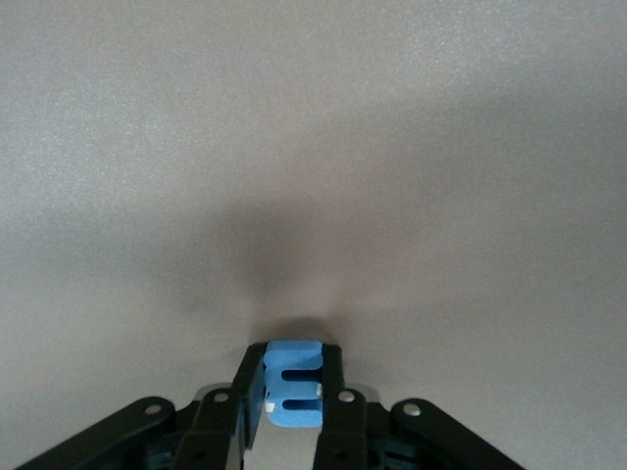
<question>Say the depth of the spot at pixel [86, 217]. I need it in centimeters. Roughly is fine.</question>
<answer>It's 14cm away.</answer>
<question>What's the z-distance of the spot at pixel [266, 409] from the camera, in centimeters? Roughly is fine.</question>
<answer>Its depth is about 15cm.</answer>
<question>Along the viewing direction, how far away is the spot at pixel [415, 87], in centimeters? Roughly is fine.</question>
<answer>13cm, roughly.</answer>
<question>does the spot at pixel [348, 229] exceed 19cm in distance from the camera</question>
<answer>No.</answer>
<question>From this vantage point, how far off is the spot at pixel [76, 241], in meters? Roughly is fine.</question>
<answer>That's 0.14m.</answer>
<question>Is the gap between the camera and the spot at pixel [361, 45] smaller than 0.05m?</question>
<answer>No.</answer>
